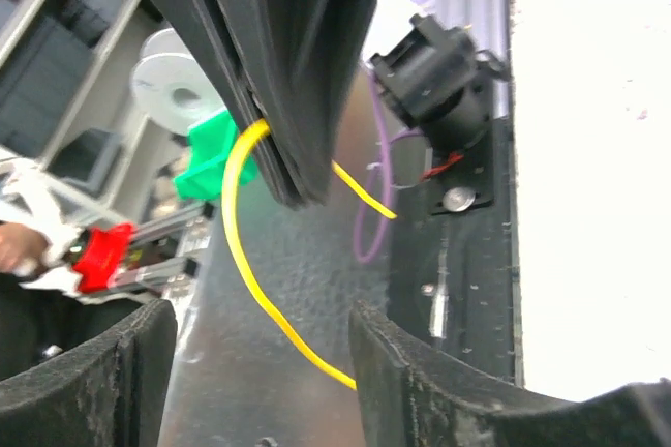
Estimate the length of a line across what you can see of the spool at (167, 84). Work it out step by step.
True span ≈ 14.9 cm
Edges: (148, 56), (194, 122)
Span in the image = √((194 − 148)² + (122 − 56)²) = 80 px
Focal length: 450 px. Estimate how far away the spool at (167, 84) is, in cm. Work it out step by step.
Depth = focal length × true span ÷ span in the image = 450 × 14.9 ÷ 80 = 83.8 cm
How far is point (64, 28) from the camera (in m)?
1.919
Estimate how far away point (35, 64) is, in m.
1.834
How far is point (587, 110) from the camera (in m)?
0.415
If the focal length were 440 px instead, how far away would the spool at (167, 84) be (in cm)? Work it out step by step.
Depth = focal length × true span ÷ span in the image = 440 × 14.9 ÷ 80 = 82.0 cm
